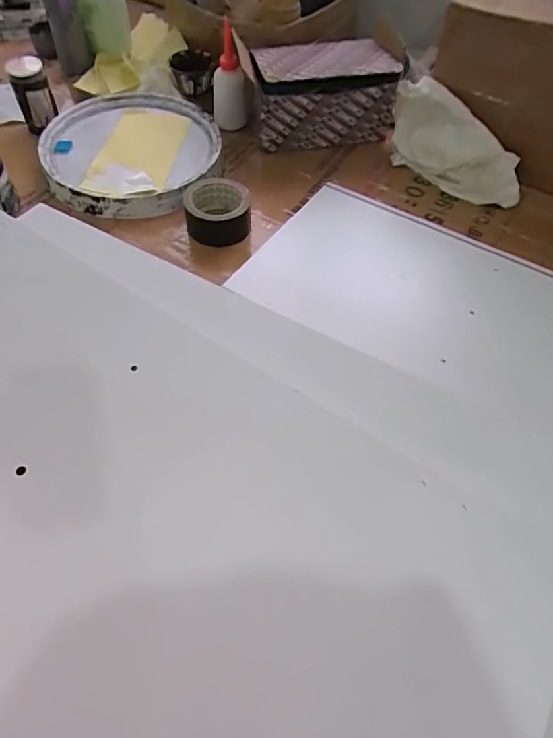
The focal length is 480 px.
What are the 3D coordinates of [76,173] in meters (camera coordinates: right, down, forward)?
(-0.316, -0.308, 0.754)

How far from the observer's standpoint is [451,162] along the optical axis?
0.780 metres

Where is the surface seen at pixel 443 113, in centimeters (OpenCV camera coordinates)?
(26.0, -39.8, 74.3)

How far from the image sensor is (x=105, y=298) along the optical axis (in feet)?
1.225

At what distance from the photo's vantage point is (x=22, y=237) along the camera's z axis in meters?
0.416

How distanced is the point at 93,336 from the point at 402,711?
0.300 meters

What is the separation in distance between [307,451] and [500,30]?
0.692m

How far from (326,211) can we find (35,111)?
51.7 centimetres

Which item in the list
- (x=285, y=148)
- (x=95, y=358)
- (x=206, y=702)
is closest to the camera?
(x=206, y=702)

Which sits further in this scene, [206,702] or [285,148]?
[285,148]

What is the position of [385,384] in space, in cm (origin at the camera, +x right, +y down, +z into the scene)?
(8.1, 1.1, 35.2)

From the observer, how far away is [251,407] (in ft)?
1.074

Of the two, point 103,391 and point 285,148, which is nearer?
point 103,391

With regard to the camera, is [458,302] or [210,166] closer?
[458,302]

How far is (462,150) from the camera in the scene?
759 millimetres

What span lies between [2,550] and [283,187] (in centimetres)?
70.3

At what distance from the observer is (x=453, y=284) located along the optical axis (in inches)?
25.44

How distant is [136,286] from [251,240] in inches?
14.24

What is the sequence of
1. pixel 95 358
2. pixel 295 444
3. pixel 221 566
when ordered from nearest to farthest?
pixel 221 566 < pixel 295 444 < pixel 95 358

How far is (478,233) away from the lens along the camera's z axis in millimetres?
747

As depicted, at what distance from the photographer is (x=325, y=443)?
0.308m

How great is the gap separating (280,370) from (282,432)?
52 millimetres

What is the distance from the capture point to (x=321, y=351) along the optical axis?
1.200 ft
